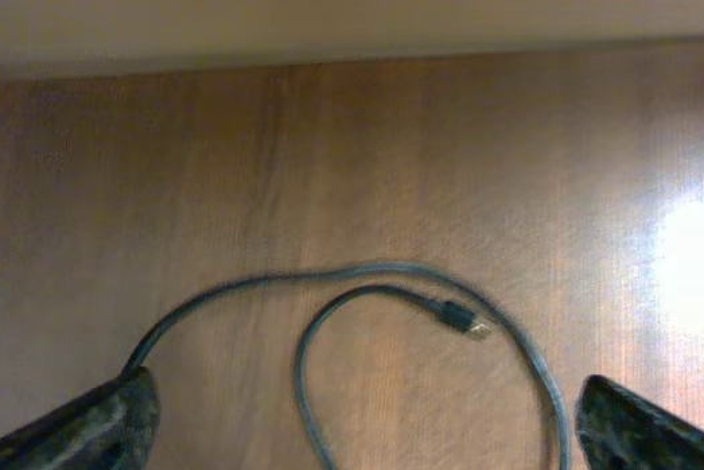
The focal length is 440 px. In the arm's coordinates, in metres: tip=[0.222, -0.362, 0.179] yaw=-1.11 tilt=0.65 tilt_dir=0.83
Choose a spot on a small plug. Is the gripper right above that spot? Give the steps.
Small plug: pixel (454, 315)
Spot straight below the gripper: (452, 346)
Gap right in the picture ~ 0.002 m
Gap up in the picture ~ 0.019 m
Picture right, in the arm's axes = (cos(yaw), sin(yaw)) = (cos(-1.11), sin(-1.11)) = (0.445, -0.896)
Picture up, in the arm's axes = (-sin(yaw), cos(yaw)) = (0.896, 0.445)
Move = gap right * picture right + gap up * picture up = 0.002 * (0.445, -0.896) + 0.019 * (0.896, 0.445) = (0.018, 0.007) m
Target = tip + move = (0.222, -0.362) + (0.018, 0.007) = (0.240, -0.355) m
Distance to move = sqrt(0.018**2 + 0.007**2) = 0.019 m
Lined up (within 0.02 m)? 0.019 < 0.02, so yes
